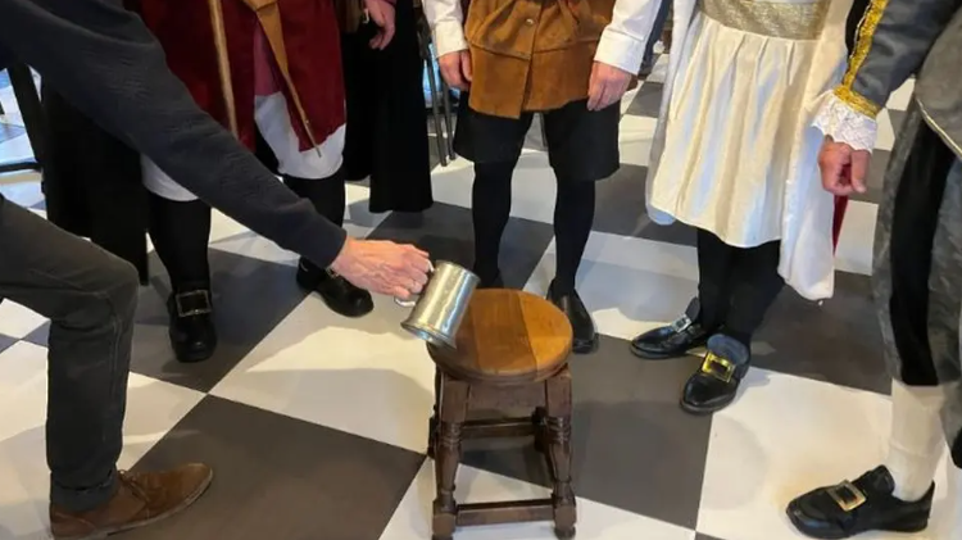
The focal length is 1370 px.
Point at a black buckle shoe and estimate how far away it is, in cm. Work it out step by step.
Pixel: (672, 337)
Edge pixels: (635, 354), (700, 325)
Span in pixels = sqrt((700 - 635)^2 + (354 - 325)^2) = 71 px
True span ≈ 19.1 cm
Depth = focal length * true span / span in pixels = 1370 * 19.1 / 71 = 368.5 cm
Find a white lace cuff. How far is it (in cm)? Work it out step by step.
Pixel: (845, 125)
Edge pixels: (818, 108), (874, 141)
Span in pixels = sqrt((874 - 818)^2 + (141 - 108)^2) = 65 px
True span ≈ 13.1 cm
Depth = focal length * true span / span in pixels = 1370 * 13.1 / 65 = 276.1 cm
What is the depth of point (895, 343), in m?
2.822
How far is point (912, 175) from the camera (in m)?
2.672
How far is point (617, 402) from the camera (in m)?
3.471
